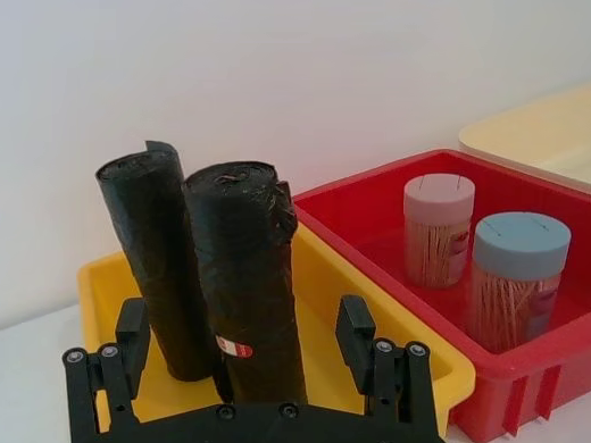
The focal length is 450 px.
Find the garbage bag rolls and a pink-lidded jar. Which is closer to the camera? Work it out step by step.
Garbage bag rolls: at (246, 292), depth ≈ 21.6 cm
Pink-lidded jar: at (436, 222), depth ≈ 32.9 cm
Comparison: 21.6 < 32.9
Answer: garbage bag rolls
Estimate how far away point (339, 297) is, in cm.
30.9
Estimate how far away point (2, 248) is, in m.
0.415
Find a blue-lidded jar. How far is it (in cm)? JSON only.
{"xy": [519, 275], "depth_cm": 25.9}
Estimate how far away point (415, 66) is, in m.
0.462
